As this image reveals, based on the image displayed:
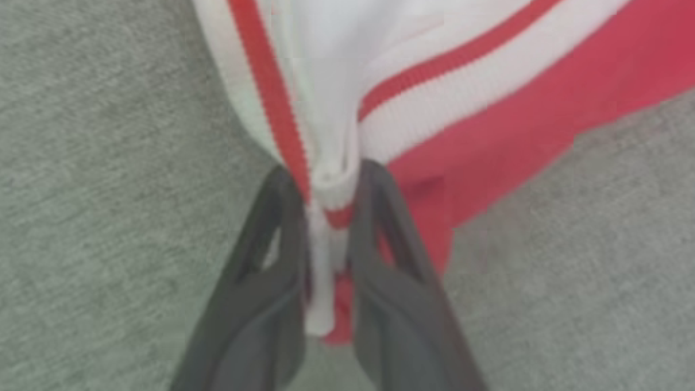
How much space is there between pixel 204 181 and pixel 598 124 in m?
0.08

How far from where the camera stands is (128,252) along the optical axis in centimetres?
12.7

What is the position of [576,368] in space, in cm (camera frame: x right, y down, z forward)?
(5.0, 3.7, 14.4)

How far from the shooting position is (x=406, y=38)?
4.74 inches

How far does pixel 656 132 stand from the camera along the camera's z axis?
5.45 inches

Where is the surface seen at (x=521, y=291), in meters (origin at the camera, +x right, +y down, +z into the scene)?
(0.037, 0.020, 0.140)

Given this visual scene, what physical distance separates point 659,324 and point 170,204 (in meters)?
0.11

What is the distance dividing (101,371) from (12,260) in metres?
0.03

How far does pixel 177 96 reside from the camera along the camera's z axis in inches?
4.89

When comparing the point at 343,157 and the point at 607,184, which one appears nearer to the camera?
the point at 343,157

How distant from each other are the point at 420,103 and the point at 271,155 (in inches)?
1.20

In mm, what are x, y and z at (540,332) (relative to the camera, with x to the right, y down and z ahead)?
(41, 29, 142)

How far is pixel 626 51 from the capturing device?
0.421 feet

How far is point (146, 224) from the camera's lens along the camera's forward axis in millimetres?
126

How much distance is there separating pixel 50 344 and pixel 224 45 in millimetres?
65

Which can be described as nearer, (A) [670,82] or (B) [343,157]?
(B) [343,157]

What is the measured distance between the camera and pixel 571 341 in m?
0.14

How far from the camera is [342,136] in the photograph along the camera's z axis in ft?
0.36

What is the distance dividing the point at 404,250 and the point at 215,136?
2.06 inches

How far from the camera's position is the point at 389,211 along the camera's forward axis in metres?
0.10
